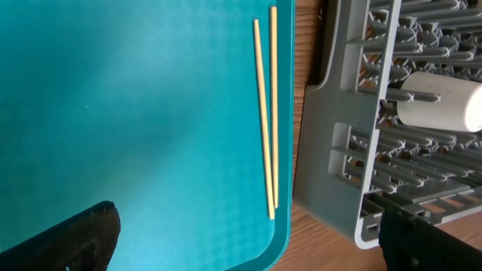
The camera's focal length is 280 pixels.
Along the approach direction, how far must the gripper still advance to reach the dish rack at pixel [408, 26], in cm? 32.7 cm forward.
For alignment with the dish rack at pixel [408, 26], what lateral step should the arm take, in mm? That's 220 mm right.
